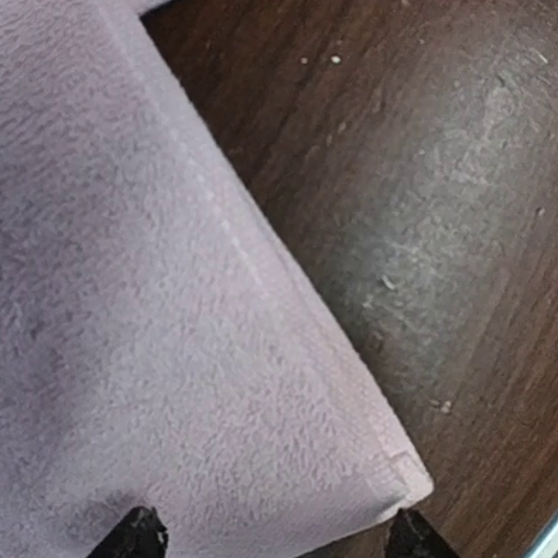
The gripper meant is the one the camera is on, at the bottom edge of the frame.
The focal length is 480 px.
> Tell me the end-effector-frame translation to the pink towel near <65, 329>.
Left: 4.1 centimetres, up: 4.3 centimetres and forward: 1.4 centimetres.
